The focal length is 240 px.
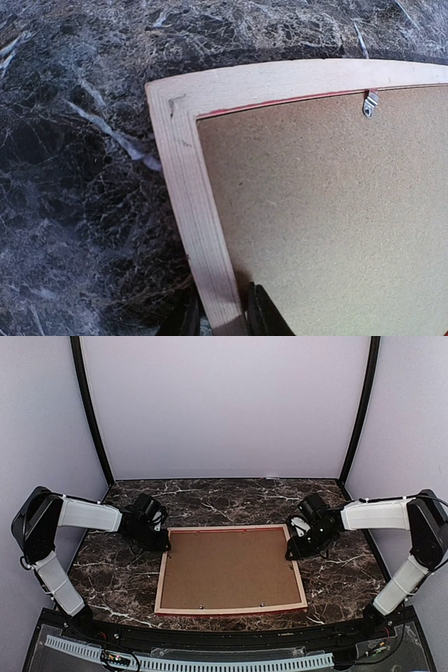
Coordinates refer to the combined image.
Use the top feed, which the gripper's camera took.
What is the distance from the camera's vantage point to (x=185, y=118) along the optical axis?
0.285 ft

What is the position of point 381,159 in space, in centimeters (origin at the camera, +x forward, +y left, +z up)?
(11.2, -9.1, 0.5)

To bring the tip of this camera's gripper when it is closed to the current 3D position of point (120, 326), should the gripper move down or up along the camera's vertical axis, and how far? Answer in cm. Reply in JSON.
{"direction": "down", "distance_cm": 2.3}

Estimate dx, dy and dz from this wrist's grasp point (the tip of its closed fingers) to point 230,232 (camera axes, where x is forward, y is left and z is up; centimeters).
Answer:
(0.4, -0.3, 2.8)

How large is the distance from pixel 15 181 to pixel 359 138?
0.557 feet

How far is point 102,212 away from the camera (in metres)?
0.092

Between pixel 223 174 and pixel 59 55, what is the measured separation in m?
0.094

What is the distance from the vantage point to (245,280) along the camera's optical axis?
9.8 centimetres

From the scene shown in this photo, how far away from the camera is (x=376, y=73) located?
0.352 feet

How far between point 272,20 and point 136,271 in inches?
5.52

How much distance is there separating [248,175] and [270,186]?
1.1 cm

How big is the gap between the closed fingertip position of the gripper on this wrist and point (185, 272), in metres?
0.020

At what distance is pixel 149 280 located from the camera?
0.316ft

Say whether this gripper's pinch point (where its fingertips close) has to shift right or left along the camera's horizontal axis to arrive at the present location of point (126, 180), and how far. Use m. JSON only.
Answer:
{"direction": "left", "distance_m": 0.040}

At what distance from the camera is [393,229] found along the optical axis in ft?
0.376

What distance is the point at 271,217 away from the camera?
0.328 feet

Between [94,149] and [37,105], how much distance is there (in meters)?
0.037

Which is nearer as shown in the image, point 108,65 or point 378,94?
point 108,65

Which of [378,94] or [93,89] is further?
[378,94]

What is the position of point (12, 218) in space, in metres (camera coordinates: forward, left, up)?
(0.082, 0.096, -0.023)

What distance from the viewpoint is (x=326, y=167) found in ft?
0.344

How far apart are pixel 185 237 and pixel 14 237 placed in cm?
8.5

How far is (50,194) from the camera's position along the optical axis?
8.7cm

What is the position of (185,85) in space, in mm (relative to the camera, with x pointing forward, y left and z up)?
(87, 12, 32)

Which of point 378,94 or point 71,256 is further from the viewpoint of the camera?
point 378,94
